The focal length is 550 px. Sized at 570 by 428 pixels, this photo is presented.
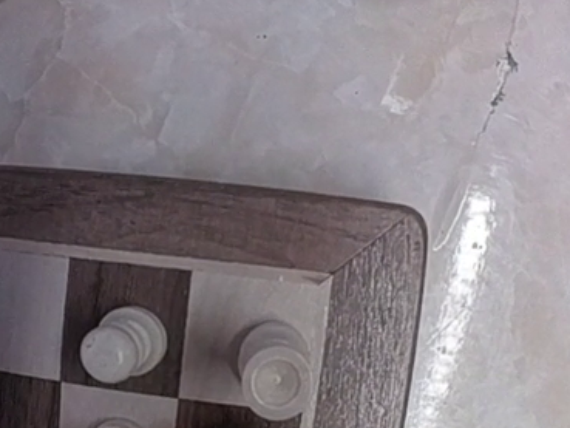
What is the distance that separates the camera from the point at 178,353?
0.12 metres

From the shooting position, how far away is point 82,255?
0.12m

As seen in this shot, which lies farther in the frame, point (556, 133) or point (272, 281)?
point (556, 133)

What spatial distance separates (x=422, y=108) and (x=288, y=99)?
0.04 meters

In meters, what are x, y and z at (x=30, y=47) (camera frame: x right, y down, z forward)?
(-0.079, -0.055, 0.156)

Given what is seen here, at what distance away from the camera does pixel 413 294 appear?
0.423ft

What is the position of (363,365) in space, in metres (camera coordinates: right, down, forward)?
(0.019, 0.036, 0.126)

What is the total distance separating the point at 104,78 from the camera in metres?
0.16

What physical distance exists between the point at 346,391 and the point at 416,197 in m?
0.06

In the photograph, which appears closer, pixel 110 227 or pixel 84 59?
pixel 110 227

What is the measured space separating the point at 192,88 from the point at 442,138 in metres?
0.07

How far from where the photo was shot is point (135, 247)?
12.5 centimetres

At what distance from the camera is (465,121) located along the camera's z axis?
6.30 inches

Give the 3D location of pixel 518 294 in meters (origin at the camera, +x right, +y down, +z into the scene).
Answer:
(0.071, 0.023, 0.155)

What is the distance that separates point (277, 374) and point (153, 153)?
0.08 meters

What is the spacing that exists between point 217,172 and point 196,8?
0.05 metres

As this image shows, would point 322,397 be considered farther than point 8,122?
No

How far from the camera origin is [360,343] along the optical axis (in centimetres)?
12.7

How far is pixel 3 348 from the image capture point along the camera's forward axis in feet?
0.40

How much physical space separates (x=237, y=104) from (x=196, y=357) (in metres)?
0.07

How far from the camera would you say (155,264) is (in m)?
0.12
